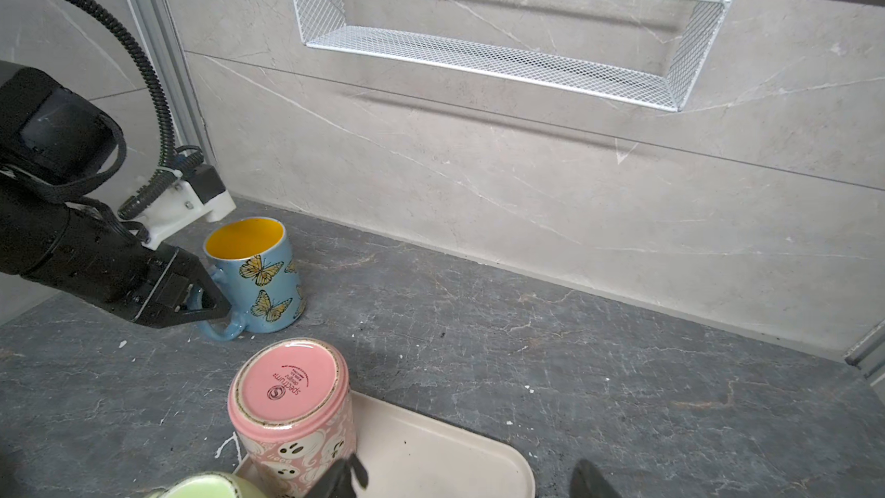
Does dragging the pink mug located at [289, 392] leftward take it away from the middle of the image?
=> Yes
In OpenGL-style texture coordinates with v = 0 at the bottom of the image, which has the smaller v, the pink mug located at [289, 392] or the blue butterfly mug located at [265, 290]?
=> The pink mug
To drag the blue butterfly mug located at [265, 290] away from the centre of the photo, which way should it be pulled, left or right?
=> Left
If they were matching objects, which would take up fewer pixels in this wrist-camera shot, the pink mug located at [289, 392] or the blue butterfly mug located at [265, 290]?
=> The blue butterfly mug
